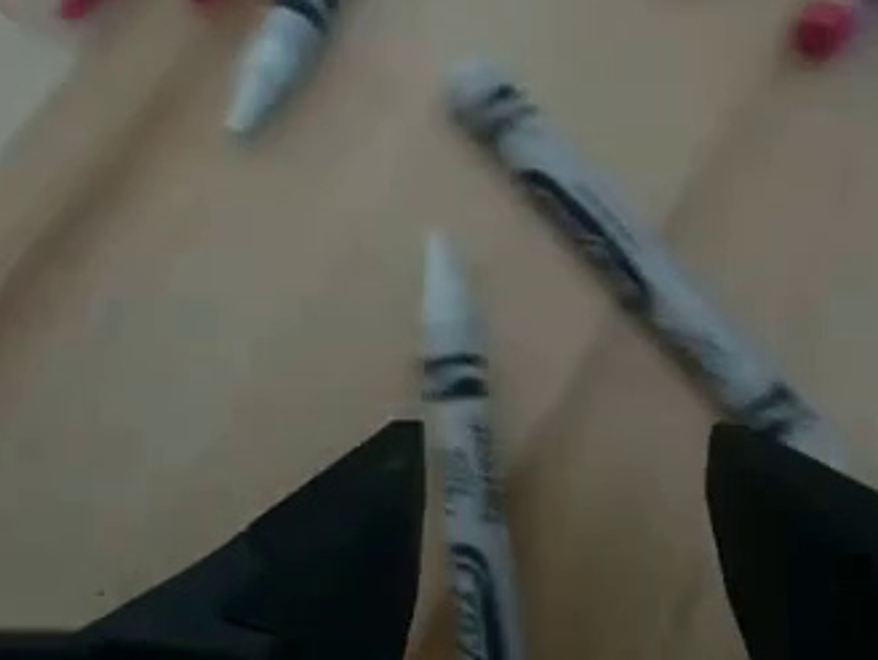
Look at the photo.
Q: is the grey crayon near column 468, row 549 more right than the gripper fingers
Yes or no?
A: no
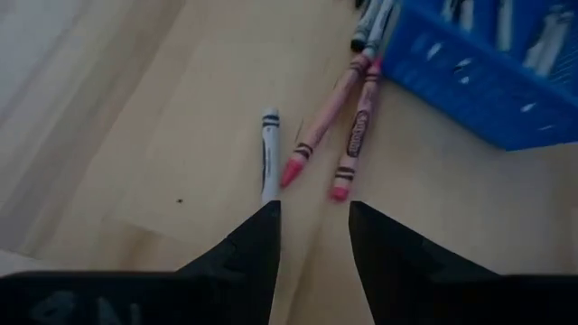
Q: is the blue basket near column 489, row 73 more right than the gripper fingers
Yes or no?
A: yes
